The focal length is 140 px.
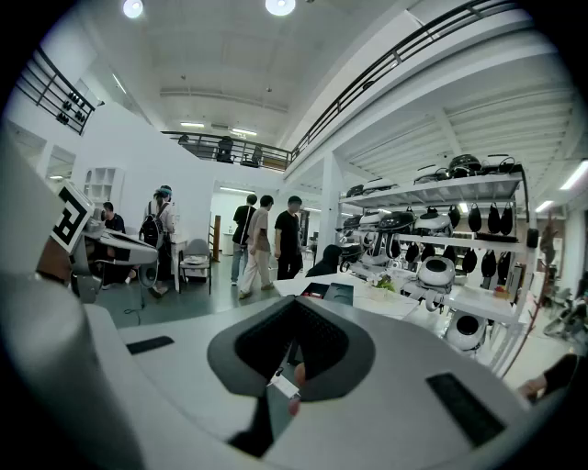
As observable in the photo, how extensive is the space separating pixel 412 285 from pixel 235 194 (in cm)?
540.7

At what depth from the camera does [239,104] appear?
4326mm

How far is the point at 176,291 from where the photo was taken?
170.3cm

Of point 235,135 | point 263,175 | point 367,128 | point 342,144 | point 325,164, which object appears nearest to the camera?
point 367,128

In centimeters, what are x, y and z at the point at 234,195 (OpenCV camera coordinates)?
(-228.0, -123.1, 484.4)

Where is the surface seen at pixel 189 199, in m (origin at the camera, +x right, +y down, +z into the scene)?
(-1.961, -0.543, 2.170)

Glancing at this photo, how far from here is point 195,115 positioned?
452.4 centimetres

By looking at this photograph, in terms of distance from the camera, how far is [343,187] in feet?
6.595

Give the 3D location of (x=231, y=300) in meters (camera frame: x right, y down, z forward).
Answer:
(-0.983, 1.098, 1.883)

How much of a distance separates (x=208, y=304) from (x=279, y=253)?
4.237 ft

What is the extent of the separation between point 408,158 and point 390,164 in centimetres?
43.0

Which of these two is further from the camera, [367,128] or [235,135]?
[235,135]

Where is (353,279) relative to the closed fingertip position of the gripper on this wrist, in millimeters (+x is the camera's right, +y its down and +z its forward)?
(483, 369, 971)

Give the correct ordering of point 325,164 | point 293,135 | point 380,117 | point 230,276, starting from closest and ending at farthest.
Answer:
point 380,117
point 325,164
point 230,276
point 293,135

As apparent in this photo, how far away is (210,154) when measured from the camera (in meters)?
3.764

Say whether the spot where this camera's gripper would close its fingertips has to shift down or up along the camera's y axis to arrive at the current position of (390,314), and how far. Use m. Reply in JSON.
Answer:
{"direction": "down", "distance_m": 0.384}

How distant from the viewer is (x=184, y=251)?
2.044 metres

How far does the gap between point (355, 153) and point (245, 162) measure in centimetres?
338.0

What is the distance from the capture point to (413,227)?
3.459ft

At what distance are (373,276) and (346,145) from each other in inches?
72.17

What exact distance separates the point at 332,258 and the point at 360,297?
0.715m

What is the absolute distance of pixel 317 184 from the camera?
425.8 cm

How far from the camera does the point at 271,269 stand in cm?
363.6

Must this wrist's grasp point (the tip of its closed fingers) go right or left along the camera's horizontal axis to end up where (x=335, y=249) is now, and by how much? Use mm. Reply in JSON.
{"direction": "right", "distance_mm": 445}

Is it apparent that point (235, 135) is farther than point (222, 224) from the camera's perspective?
Yes

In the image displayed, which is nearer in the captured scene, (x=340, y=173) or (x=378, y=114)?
(x=378, y=114)

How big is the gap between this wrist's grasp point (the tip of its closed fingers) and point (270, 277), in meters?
3.190
